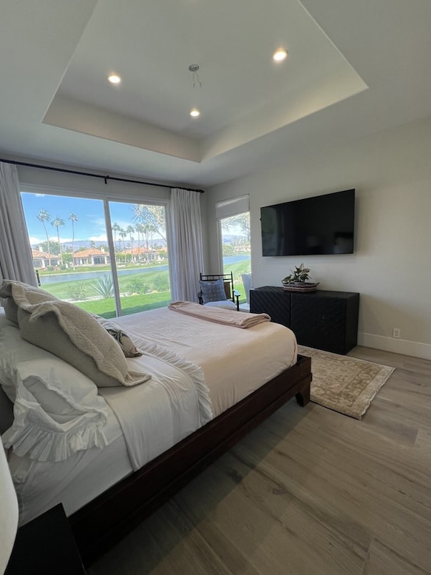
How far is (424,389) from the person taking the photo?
2.37 m

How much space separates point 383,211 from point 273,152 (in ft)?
5.28

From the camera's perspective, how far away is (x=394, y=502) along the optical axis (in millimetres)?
1373

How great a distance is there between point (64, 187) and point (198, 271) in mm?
2533

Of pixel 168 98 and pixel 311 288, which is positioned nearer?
pixel 168 98

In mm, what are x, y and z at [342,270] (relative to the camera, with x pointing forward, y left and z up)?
(3560, -1761, 227)

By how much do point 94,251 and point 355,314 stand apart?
3879mm

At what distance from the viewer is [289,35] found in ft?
6.58

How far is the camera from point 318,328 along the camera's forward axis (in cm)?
334

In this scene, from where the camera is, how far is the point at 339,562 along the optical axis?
43.8 inches

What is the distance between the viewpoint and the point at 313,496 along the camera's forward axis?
1.41 meters

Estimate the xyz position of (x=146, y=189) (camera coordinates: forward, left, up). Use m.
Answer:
(4.39, 1.19, 1.68)

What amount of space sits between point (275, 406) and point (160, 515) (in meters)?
0.98

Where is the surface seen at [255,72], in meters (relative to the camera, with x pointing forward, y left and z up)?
(2.42, -0.36, 1.98)

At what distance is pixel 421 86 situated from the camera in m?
2.26

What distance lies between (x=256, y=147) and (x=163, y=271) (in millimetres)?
2557

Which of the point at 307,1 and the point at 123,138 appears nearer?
the point at 307,1

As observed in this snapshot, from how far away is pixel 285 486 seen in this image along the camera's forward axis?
1474 millimetres

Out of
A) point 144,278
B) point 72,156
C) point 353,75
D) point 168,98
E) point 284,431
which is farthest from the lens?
point 144,278

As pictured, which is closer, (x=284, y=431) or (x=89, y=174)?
(x=284, y=431)

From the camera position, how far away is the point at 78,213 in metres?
3.75

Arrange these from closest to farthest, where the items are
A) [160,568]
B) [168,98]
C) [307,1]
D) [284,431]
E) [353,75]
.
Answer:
[160,568], [307,1], [284,431], [353,75], [168,98]

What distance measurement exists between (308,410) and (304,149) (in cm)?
327
